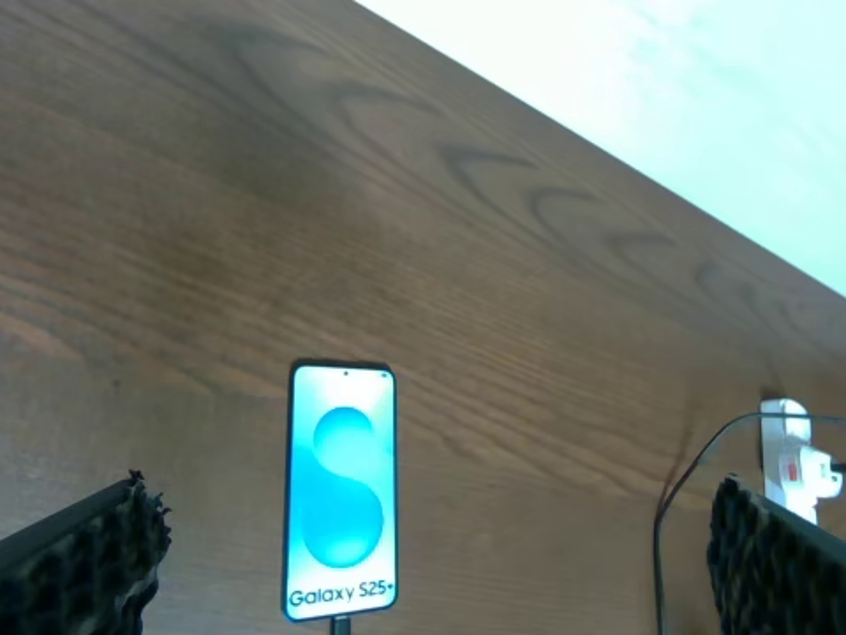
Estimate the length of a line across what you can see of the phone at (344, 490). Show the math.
Real span: about 7.4 cm
Opposite edges: (288, 490), (397, 490)
Span in pixels = 397 - 288 = 109 px
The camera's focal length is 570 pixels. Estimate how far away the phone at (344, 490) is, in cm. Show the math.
Distance from the camera = focal length * real span / span in pixels = 570 * 7.4 / 109 = 38.7 cm
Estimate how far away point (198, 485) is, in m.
0.338
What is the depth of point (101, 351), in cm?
32.8
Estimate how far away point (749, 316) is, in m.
0.684
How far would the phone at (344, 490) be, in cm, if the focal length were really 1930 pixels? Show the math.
Distance from the camera = focal length * real span / span in pixels = 1930 * 7.4 / 109 = 131.0 cm
